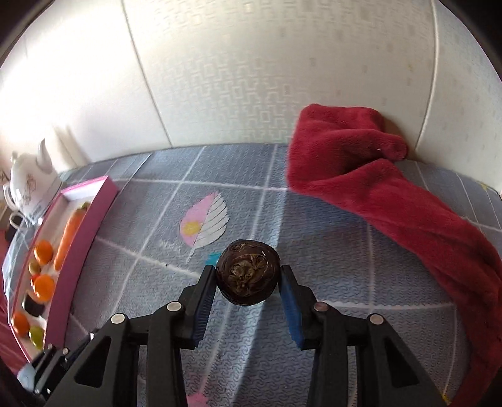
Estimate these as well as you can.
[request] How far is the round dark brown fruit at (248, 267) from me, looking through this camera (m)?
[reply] around 0.107 metres
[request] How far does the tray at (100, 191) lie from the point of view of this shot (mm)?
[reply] around 205 millimetres
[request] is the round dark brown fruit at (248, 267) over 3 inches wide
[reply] no
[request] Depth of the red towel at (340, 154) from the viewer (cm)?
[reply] around 13.7 centimetres
